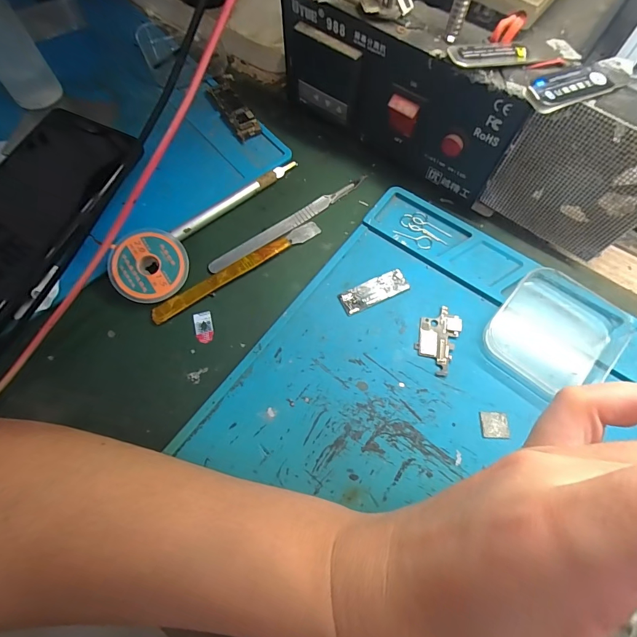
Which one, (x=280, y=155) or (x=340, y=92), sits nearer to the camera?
(x=340, y=92)

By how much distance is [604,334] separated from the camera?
21.3cm

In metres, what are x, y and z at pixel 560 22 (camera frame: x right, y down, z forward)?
(0.134, -0.164, 0.203)

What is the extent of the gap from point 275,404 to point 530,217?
198mm

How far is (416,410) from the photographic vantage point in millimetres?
203

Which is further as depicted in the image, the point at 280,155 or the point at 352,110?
the point at 280,155

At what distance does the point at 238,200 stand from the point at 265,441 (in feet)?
0.523

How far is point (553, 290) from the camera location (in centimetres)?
22.4

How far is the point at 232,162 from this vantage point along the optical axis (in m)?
0.265

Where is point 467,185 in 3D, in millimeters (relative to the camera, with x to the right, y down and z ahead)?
(97, -86, 238)

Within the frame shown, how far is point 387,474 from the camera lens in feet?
0.621

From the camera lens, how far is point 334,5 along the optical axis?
20.4 cm

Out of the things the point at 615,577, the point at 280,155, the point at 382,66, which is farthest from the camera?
the point at 280,155

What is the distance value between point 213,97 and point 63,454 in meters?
0.265

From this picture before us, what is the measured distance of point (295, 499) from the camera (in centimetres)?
15.2

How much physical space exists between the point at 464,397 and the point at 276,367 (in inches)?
4.21

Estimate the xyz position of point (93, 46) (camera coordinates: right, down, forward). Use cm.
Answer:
(-18.3, -22.2, 29.9)

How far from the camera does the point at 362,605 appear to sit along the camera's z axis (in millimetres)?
116

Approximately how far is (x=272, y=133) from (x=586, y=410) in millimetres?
261

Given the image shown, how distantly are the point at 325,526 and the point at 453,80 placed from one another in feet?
0.730

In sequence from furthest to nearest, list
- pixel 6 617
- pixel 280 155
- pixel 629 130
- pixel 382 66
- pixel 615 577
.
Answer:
pixel 280 155, pixel 382 66, pixel 629 130, pixel 6 617, pixel 615 577

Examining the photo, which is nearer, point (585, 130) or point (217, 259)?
point (585, 130)

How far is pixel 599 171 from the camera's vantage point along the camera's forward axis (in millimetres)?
191
